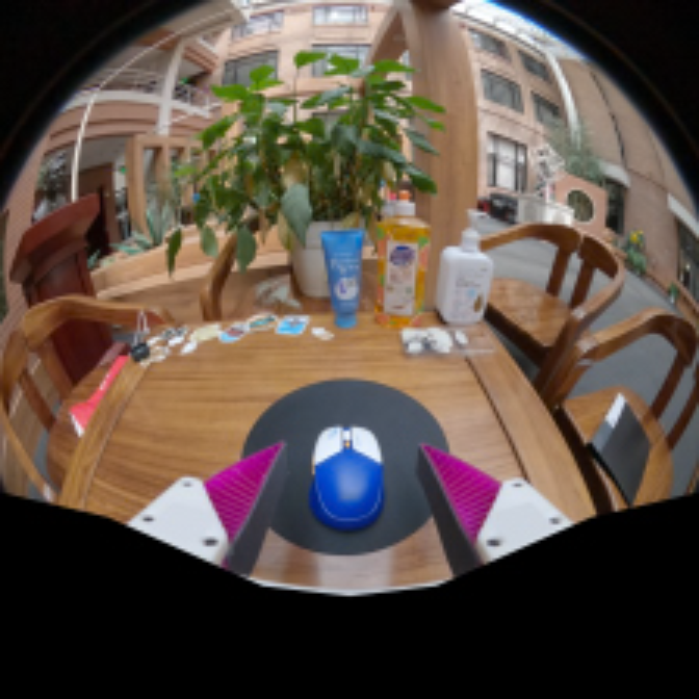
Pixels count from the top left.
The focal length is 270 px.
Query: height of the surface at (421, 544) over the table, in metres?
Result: It's 0.000 m up.
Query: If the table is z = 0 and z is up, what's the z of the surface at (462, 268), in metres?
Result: Its height is 0.105 m.
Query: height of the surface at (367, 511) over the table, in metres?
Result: It's 0.025 m up.
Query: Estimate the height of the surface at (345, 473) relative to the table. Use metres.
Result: It's 0.039 m up.
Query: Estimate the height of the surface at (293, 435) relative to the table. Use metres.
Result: Its height is 0.000 m.
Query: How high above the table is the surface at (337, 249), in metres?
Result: Its height is 0.131 m.
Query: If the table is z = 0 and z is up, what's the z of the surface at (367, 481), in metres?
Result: Its height is 0.036 m.
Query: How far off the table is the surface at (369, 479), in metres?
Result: Its height is 0.036 m.
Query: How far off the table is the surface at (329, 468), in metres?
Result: It's 0.038 m up.
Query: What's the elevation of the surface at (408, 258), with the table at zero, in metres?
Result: It's 0.121 m up.
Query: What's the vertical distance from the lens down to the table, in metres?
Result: It's 0.239 m up.
